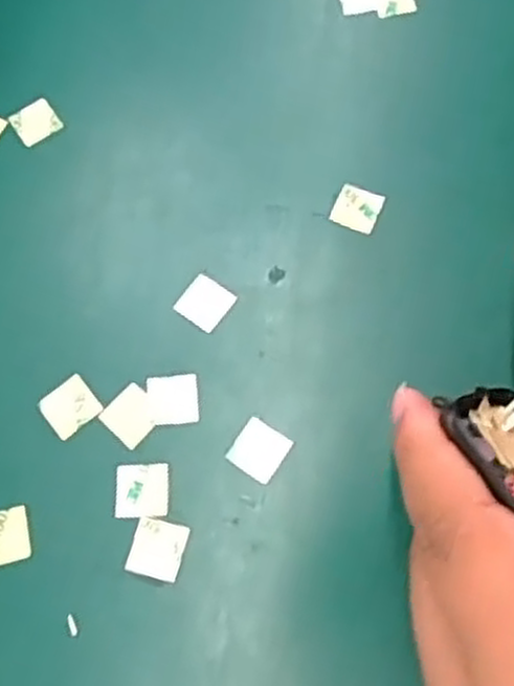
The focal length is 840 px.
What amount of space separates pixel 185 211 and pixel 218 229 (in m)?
0.01

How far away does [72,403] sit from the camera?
0.27 meters

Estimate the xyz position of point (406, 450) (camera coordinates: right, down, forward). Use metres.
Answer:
(0.038, 0.027, 0.216)

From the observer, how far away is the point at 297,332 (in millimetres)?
276

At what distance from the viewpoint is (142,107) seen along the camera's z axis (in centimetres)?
30.3

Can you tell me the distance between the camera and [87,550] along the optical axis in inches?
10.17

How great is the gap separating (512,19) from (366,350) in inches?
5.77

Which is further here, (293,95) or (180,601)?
(293,95)

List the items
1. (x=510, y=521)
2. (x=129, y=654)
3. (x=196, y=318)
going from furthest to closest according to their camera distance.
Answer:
1. (x=196, y=318)
2. (x=129, y=654)
3. (x=510, y=521)

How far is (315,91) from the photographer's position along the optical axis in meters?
0.30

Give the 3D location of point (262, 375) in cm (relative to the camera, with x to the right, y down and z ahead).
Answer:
(0.2, 1.0, 27.2)

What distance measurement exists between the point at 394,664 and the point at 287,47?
213 millimetres

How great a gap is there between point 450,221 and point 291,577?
12.8 cm

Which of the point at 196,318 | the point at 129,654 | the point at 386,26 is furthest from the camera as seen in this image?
the point at 386,26

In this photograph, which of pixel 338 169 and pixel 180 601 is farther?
pixel 338 169

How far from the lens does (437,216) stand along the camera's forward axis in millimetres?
286

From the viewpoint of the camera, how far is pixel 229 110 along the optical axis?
11.81 inches

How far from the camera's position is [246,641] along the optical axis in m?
0.25

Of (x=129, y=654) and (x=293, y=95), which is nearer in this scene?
(x=129, y=654)

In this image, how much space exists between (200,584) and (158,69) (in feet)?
0.59

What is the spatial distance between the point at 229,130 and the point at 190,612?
0.16 meters

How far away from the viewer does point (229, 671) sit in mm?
246

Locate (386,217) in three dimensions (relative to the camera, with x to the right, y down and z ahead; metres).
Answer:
(0.045, -0.044, 0.286)
